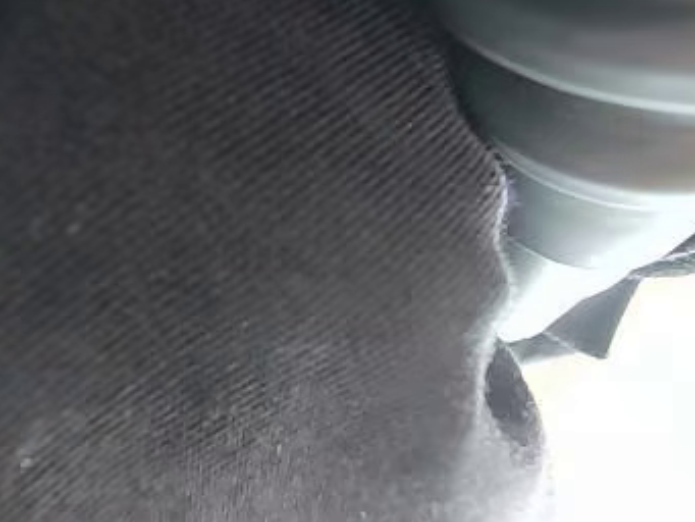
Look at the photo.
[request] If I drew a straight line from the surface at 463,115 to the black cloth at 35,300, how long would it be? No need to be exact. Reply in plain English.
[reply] About 5 cm.
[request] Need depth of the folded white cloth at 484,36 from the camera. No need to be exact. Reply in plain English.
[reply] I don't see a folded white cloth.
